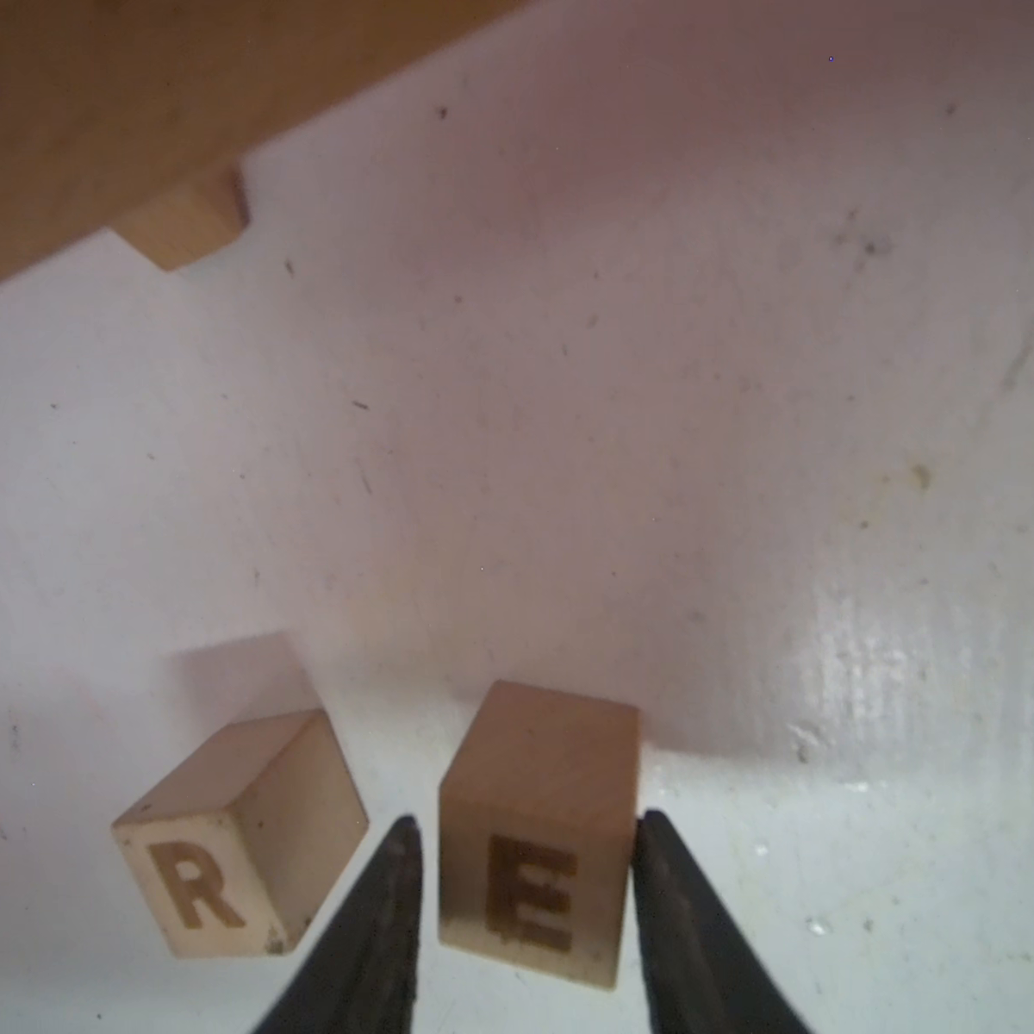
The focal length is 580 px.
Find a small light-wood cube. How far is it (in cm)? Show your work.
Location: (537, 802)
Edge pixels: (439, 819), (632, 844)
Apparent size = sqrt((632 - 439)^2 + (844 - 819)^2) = 195 px
True size ≈ 2.9 cm
Depth = focal length * true size / apparent size = 580 * 2.9 / 195 = 8.6 cm
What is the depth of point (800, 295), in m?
0.087
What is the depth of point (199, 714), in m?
0.139
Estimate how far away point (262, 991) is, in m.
0.161
